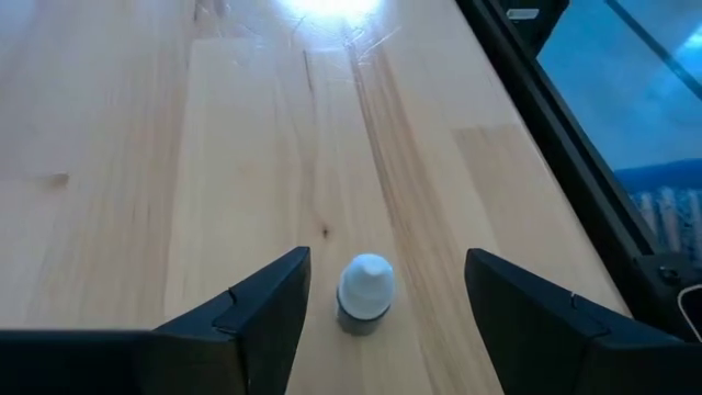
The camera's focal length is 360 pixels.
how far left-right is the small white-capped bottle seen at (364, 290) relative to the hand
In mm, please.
7 mm left
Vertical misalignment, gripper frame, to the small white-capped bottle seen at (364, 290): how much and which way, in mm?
4 mm down
